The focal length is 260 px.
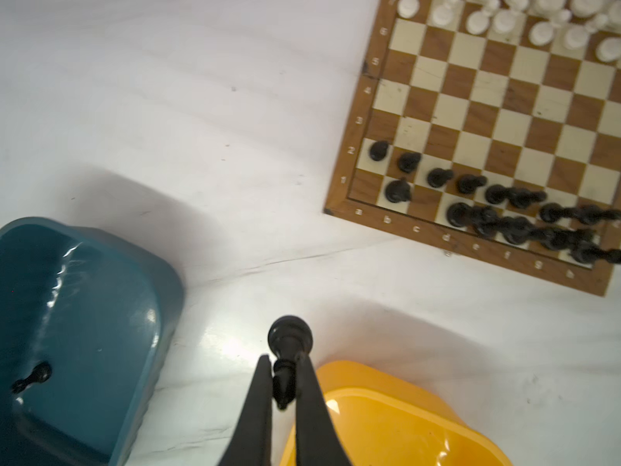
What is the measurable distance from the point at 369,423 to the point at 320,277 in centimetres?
13.4

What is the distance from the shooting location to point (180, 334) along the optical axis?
0.256 m

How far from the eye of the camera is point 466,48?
0.761ft

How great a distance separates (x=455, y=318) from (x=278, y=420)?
19.1 centimetres

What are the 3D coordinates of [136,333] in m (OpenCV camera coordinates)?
(-0.179, 0.096, 0.252)

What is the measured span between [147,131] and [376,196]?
0.234 meters

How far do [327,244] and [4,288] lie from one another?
0.295 metres

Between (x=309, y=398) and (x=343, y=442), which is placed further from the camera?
(x=343, y=442)

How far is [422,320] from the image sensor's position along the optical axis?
259 millimetres

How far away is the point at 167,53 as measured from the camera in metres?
0.243

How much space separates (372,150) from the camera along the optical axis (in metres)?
0.232

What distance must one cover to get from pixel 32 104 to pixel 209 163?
0.208 metres

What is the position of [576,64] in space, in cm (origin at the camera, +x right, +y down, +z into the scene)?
(21.7, -13.0, 23.4)

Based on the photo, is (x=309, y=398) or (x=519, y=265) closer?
(x=309, y=398)

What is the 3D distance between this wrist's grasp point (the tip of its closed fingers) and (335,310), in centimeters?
16.7

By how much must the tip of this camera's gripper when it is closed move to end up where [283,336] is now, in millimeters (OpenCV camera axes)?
(0, -6, 15)

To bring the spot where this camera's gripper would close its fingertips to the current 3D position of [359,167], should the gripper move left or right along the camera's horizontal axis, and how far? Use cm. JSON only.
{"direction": "right", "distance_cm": 5.4}

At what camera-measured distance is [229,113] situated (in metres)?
0.247

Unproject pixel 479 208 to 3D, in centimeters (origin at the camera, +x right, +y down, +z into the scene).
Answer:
(13.9, -2.0, 23.5)

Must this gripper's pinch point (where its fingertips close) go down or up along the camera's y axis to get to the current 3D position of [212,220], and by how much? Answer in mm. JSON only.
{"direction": "up", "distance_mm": 58}

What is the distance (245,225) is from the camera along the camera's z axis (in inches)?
9.93

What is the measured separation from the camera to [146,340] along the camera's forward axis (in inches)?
9.95

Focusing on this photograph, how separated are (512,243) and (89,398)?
42.7cm

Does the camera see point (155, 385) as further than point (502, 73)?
Yes

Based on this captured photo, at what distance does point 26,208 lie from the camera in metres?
0.247

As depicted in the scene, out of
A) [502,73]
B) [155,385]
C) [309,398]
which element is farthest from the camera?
[155,385]

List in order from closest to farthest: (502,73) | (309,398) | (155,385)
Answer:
1. (309,398)
2. (502,73)
3. (155,385)
